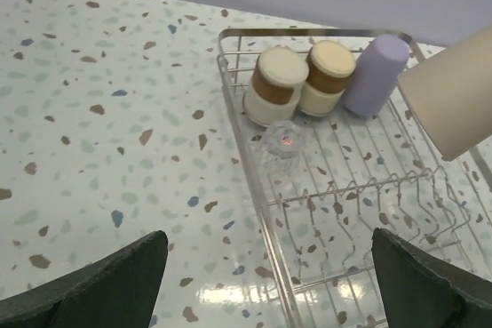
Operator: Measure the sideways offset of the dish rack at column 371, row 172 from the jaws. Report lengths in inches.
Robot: 5.4 in to the right.
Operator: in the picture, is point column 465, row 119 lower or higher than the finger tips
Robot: Point column 465, row 119 is higher in the picture.
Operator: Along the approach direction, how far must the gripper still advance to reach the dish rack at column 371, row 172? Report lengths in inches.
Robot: Looks like 11.1 in.
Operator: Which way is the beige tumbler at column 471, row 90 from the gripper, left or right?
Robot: Going by the photo, right.
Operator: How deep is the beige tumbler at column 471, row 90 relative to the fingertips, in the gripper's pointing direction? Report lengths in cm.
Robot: 12.8 cm along the approach axis.
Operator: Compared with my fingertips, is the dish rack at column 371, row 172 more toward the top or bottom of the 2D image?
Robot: The dish rack at column 371, row 172 is closer to the top edge than the fingertips.
